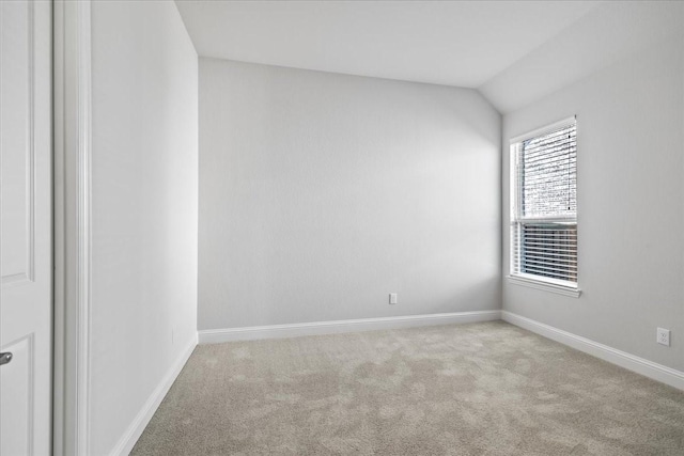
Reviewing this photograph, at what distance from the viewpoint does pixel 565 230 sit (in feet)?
11.6

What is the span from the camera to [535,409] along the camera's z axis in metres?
2.22

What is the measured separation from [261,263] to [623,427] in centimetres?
303

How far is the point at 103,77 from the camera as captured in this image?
1.55 metres

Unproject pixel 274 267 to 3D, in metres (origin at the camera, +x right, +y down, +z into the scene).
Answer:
(-0.70, 0.41, 3.67)

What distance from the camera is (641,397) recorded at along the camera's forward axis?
238cm

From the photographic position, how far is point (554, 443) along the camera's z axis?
1.88m

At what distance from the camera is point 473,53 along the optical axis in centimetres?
343

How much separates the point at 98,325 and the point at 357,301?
271cm

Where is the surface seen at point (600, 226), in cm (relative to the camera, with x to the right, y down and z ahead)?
(229, -1, 314)

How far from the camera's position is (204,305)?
349 centimetres

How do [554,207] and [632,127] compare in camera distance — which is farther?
[554,207]

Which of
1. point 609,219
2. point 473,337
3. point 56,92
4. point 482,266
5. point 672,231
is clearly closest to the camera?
point 56,92

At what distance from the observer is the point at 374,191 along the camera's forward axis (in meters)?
3.96

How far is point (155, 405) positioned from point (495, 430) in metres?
2.03

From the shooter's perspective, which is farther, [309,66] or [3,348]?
[309,66]

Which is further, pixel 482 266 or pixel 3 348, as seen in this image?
pixel 482 266

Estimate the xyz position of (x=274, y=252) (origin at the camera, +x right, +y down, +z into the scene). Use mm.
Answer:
(-704, 255, 3668)

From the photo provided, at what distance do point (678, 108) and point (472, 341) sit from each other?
2.50 meters

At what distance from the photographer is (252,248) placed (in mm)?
3613

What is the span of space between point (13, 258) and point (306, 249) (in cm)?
272

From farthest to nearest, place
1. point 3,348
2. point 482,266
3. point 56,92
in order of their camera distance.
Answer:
point 482,266 > point 56,92 > point 3,348

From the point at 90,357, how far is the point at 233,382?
54.2 inches
